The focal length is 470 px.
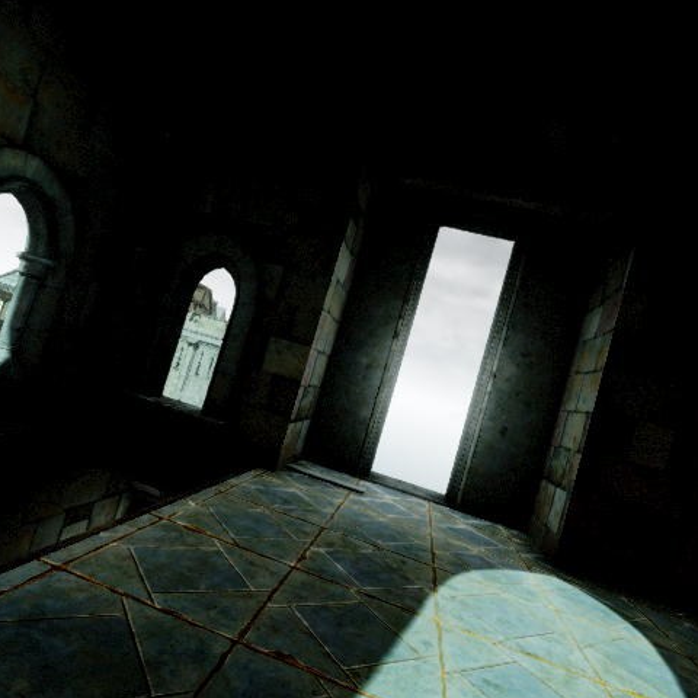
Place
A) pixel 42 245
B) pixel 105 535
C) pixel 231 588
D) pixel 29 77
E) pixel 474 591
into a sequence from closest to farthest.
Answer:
pixel 231 588 < pixel 105 535 < pixel 474 591 < pixel 29 77 < pixel 42 245

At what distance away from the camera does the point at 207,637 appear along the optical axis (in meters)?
2.01

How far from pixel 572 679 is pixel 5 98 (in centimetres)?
575

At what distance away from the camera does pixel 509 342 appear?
6225mm

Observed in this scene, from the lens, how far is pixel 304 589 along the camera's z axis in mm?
2705

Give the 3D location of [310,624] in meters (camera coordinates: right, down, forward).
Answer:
(-0.20, 1.41, 2.35)

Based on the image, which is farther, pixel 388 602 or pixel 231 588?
pixel 388 602

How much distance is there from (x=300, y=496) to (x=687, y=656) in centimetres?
328

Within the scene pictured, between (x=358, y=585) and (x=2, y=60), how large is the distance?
4.81 metres

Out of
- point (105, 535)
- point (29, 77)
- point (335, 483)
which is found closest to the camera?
point (105, 535)

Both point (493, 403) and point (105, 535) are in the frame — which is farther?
point (493, 403)

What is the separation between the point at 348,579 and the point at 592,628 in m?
1.90

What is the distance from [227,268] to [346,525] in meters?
3.37

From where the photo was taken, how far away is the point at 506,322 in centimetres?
624

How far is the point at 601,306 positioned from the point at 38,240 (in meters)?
6.10

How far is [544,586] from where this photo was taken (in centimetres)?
403

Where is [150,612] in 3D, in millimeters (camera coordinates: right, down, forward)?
(-890, 1185, 2066)

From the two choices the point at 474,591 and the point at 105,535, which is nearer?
the point at 105,535

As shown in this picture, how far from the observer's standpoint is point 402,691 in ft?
6.68

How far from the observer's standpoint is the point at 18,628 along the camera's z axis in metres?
1.73

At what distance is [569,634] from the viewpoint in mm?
3172

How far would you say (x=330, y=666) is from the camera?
206cm

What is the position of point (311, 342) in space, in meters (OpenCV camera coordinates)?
(-0.43, -0.07, 5.36)
